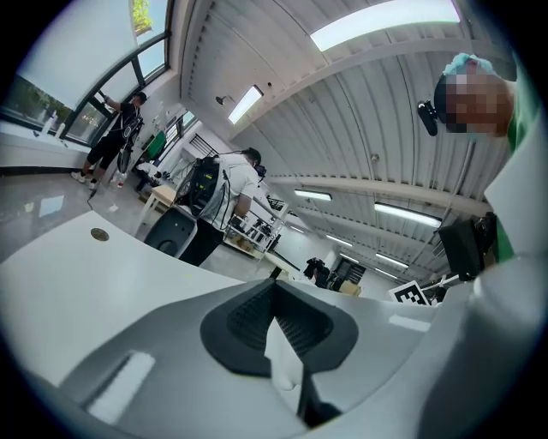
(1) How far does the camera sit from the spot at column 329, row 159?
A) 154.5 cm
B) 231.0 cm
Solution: B
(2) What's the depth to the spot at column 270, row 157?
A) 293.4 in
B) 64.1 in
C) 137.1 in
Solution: C
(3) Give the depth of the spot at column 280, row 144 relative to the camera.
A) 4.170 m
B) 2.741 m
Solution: B
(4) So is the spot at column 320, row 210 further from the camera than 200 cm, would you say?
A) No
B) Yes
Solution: B
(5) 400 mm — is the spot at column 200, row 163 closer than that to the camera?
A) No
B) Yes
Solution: A
